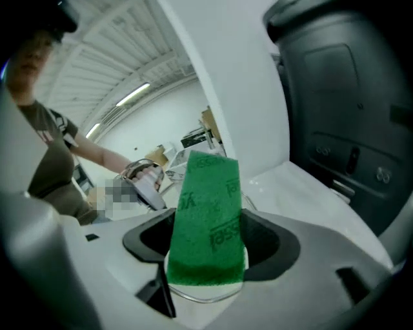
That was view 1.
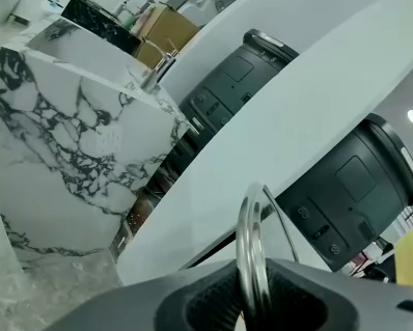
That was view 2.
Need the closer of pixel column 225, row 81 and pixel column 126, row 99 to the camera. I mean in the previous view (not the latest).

pixel column 225, row 81

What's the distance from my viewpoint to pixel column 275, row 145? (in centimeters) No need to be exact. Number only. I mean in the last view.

32

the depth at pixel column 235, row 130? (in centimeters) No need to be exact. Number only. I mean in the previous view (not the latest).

30

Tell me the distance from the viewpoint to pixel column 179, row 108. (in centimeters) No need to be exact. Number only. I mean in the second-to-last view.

333

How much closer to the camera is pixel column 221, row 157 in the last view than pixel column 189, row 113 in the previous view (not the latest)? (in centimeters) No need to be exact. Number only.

301

